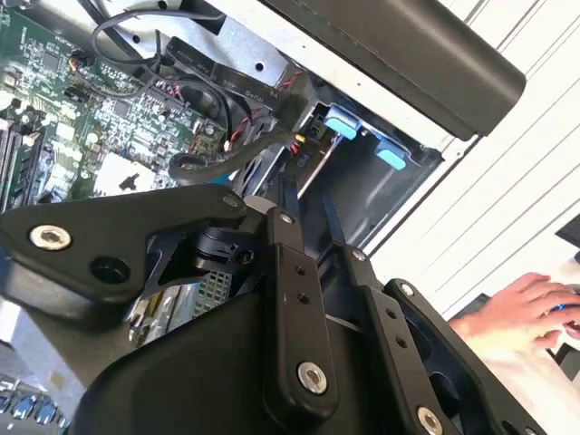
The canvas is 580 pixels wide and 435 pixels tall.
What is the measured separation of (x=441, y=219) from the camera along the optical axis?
39.6 cm

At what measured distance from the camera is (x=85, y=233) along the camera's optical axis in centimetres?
7.2

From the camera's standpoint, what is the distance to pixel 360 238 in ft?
0.729

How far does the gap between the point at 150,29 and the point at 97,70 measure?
5.5 centimetres

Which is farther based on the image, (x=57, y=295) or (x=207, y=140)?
(x=207, y=140)

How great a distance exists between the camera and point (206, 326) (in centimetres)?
7.4

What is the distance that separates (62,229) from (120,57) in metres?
0.273

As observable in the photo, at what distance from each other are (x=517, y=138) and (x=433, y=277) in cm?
18.8

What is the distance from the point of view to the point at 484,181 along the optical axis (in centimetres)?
37.1

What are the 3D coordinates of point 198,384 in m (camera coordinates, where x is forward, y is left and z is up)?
(0.062, 0.016, -0.029)

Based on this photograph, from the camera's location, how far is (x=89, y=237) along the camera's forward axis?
0.072 m

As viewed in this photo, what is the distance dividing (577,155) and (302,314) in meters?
0.408

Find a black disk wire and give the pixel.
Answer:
(231, 154)

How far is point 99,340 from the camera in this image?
0.215 ft

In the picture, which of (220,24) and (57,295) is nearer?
(57,295)

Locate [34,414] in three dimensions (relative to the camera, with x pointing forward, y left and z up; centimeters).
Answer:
(34.3, 24.5, -19.2)

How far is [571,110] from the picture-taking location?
32.9cm

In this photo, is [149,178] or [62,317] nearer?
[62,317]
